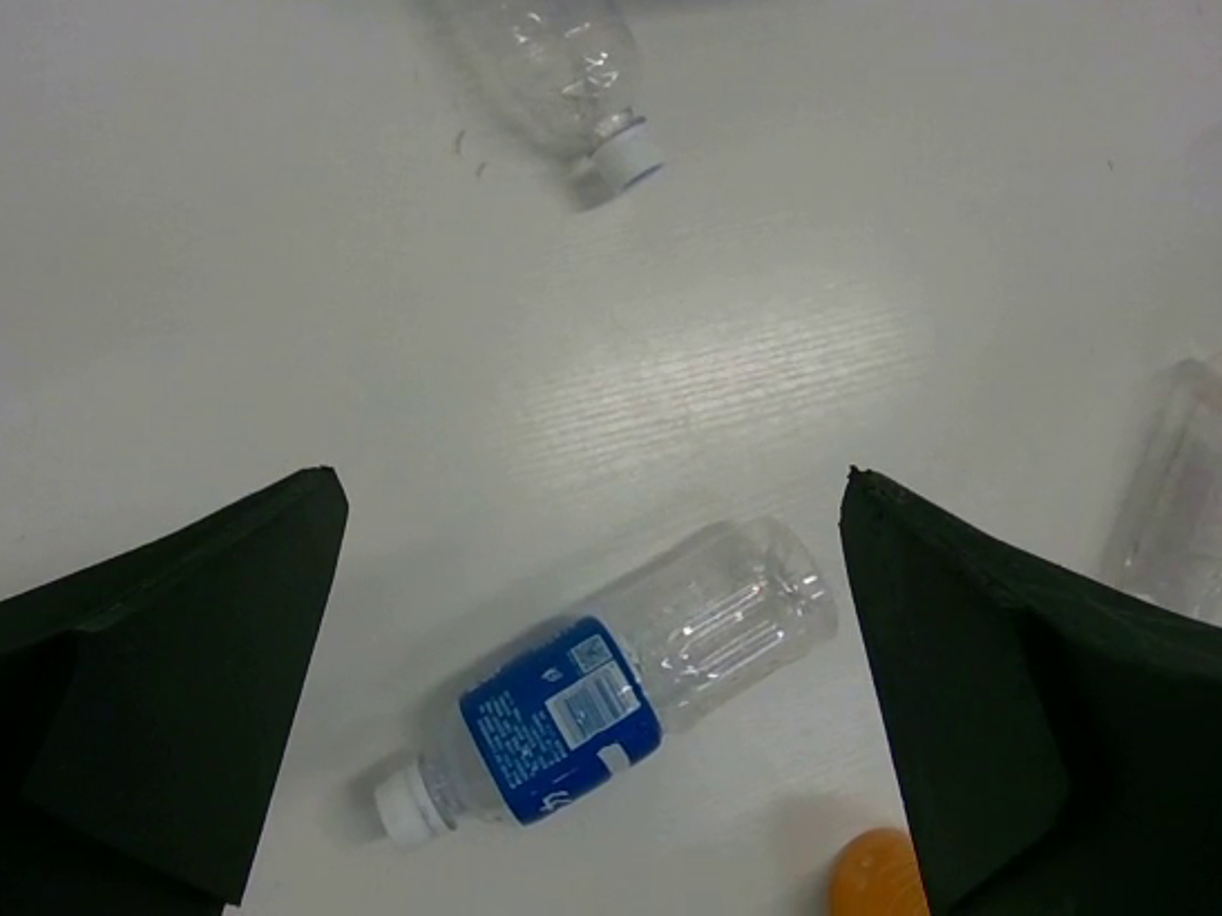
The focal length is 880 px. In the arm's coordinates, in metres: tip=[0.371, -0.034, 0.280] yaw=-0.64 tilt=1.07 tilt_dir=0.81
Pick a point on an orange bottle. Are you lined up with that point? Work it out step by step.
Orange bottle: at (874, 872)
Going straight down, the gripper lands at: (488, 525)
Gap right in the picture ≈ 0.178 m
Gap up in the picture ≈ -0.162 m
Picture right, in the arm's axes = (cos(yaw), sin(yaw)) = (cos(-0.64), sin(-0.64)) = (0.802, -0.597)
Picture up, in the arm's axes = (-sin(yaw), cos(yaw)) = (0.597, 0.802)
Move = gap right × picture right + gap up × picture up = 0.178 × (0.802, -0.597) + (-0.162) × (0.597, 0.802) = (0.046, -0.236) m
Goal = tip + move = (0.371, -0.034) + (0.046, -0.236) = (0.417, -0.270) m
Distance to move = √(0.046² + (-0.236)²) = 0.240 m
Lined up (within 0.02 m)? 0.240 ≥ 0.02, so no
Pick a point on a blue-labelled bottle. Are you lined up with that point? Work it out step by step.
Blue-labelled bottle: at (736, 604)
Going straight down, the gripper lands at: (488, 525)
Gap right in the picture ≈ 0.108 m
Gap up in the picture ≈ -0.037 m
Picture right, in the arm's axes = (cos(yaw), sin(yaw)) = (cos(-0.64), sin(-0.64)) = (0.802, -0.597)
Picture up, in the arm's axes = (-sin(yaw), cos(yaw)) = (0.597, 0.802)
Move = gap right × picture right + gap up × picture up = 0.108 × (0.802, -0.597) + (-0.037) × (0.597, 0.802) = (0.065, -0.094) m
Goal = tip + move = (0.371, -0.034) + (0.065, -0.094) = (0.436, -0.128) m
Distance to move = √(0.065² + (-0.094)²) = 0.114 m
Lined up (within 0.02 m)? 0.114 ≥ 0.02, so no
